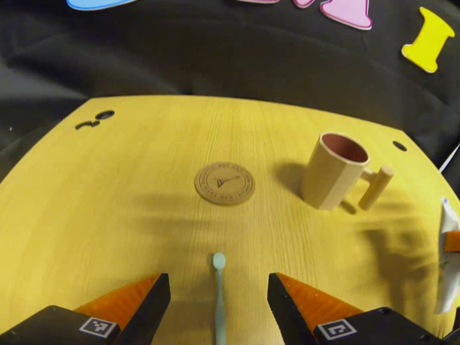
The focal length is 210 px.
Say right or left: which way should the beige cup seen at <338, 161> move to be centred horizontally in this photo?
Left.
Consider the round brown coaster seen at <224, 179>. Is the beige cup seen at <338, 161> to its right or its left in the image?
Right.
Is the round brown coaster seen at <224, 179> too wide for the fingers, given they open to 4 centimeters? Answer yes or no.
Yes.
